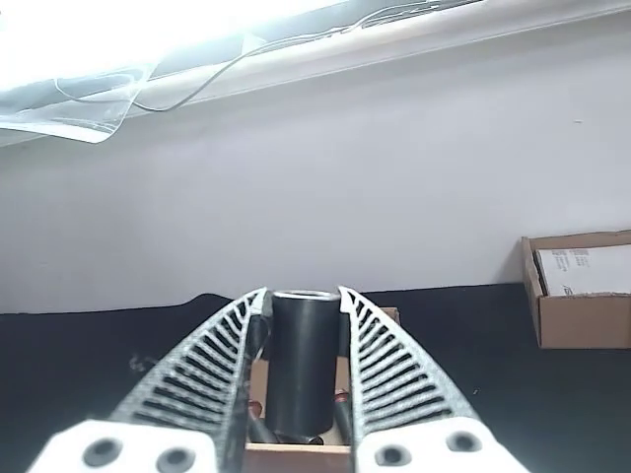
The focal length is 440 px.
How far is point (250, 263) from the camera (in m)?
0.567
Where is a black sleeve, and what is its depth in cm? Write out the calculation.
Pixel: (303, 361)
Endpoints: (268, 363), (335, 368)
Size in pixels = √((335 - 268)² + (368 - 363)²) = 67 px
Physical size ≈ 1.9 cm
Distance = focal length · physical size / size in pixels = 440 · 1.9 / 67 = 12.5 cm
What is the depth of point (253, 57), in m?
0.439
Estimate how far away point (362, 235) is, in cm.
50.9
